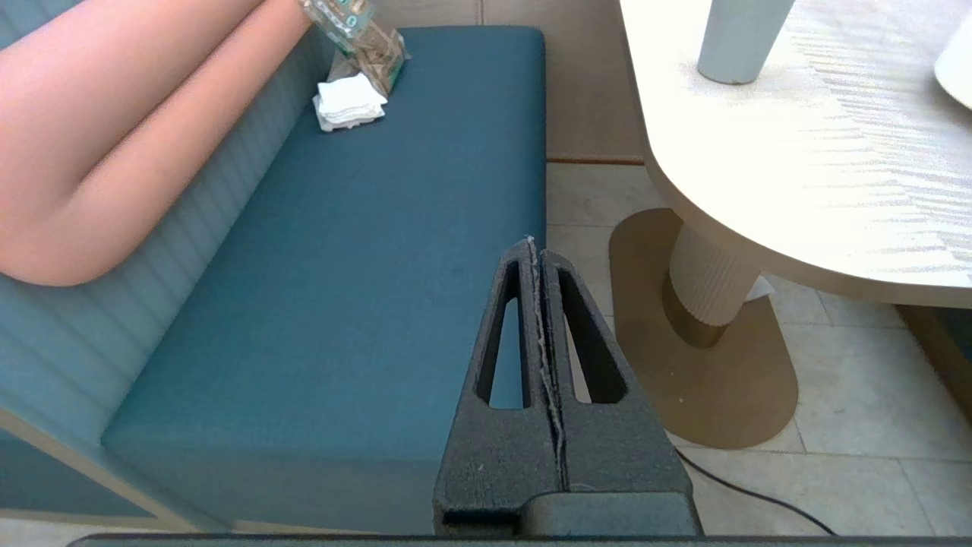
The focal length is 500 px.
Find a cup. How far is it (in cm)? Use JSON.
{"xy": [744, 25], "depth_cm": 44.4}
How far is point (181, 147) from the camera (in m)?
0.625
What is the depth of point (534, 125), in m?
0.998
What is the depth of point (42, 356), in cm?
49.8
